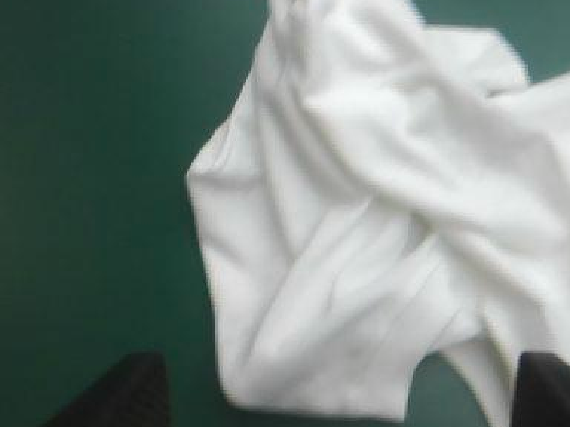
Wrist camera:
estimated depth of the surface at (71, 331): 33 cm
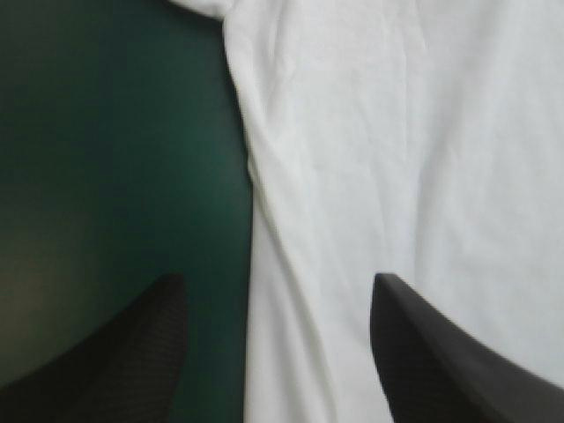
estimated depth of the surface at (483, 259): 23 cm
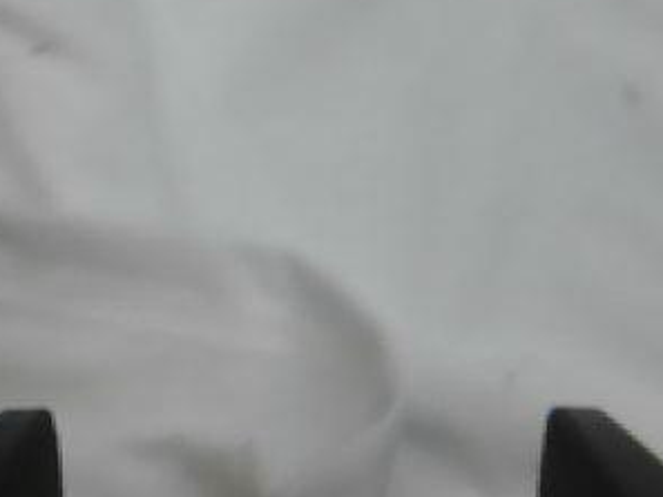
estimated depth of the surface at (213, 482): 23 cm
